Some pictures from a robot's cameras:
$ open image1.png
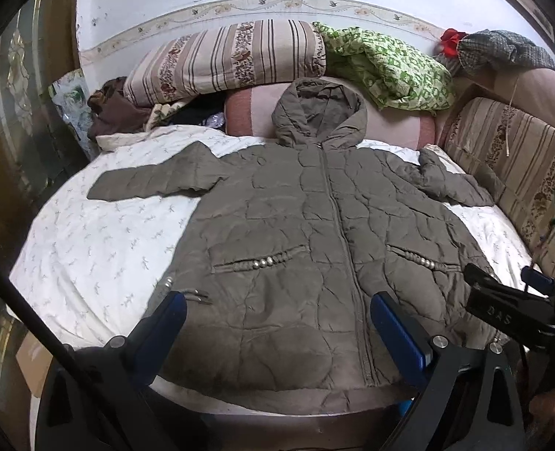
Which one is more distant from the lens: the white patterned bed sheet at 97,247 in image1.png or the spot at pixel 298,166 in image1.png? The spot at pixel 298,166 in image1.png is deeper.
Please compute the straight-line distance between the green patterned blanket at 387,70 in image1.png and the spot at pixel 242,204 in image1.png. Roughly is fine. My estimate is 62 cm.
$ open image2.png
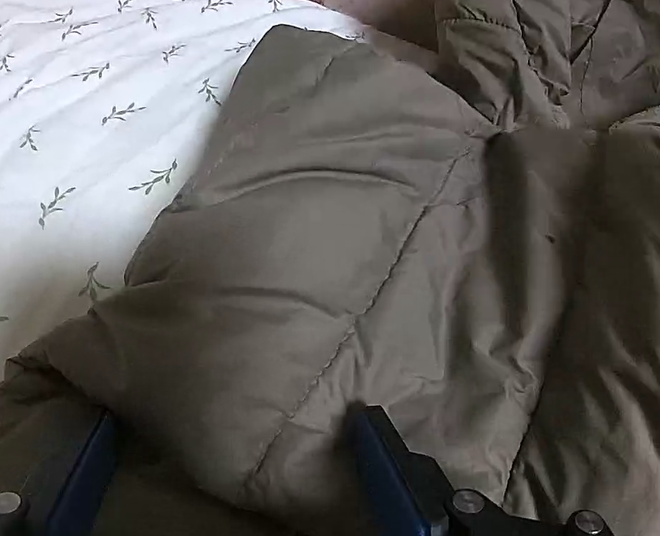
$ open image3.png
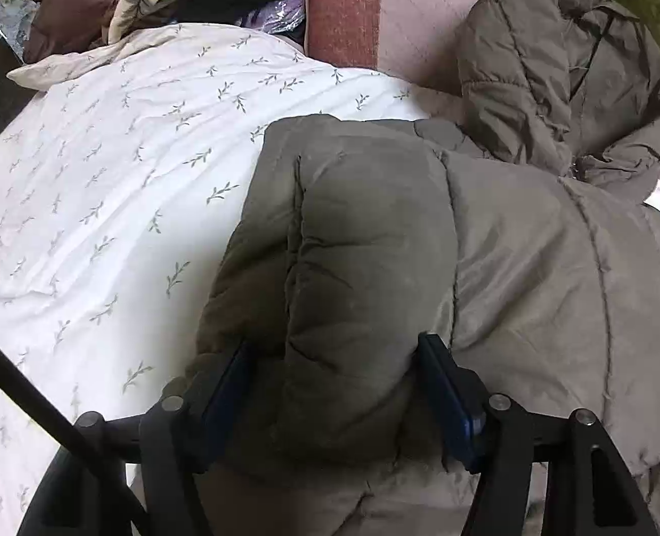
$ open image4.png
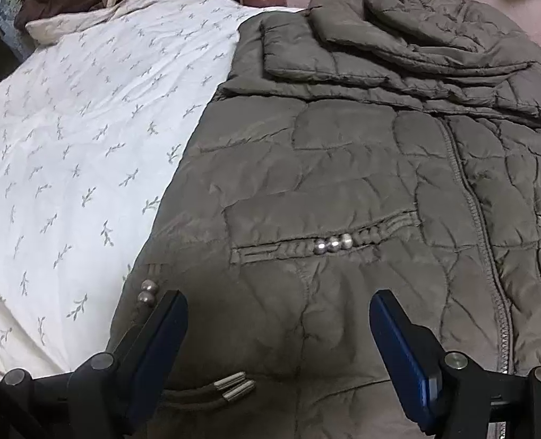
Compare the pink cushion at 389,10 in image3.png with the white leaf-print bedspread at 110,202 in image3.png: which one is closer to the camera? The white leaf-print bedspread is closer to the camera.
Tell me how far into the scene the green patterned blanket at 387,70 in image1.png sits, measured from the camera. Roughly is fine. About 52 cm from the camera.
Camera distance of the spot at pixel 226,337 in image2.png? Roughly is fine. I'd estimate 10 cm.
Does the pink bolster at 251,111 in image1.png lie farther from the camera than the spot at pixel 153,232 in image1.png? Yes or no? yes
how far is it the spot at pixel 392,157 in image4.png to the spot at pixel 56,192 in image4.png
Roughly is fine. It's about 35 cm.
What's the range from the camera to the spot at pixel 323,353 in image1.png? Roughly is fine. Depth: 19 cm.
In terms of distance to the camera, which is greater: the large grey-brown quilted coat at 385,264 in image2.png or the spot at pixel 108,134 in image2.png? The spot at pixel 108,134 in image2.png is more distant.
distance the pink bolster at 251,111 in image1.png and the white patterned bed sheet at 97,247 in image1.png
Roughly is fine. I'd say 62 cm.
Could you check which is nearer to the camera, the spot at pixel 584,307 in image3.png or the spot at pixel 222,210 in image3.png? The spot at pixel 584,307 in image3.png is nearer the lens.
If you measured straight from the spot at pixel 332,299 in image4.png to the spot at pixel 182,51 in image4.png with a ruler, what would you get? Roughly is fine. Straight line: 46 cm.
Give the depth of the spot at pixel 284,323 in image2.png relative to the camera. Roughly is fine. Roughly 11 cm.
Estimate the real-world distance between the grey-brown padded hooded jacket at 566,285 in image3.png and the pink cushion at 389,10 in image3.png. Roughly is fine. About 34 cm apart.
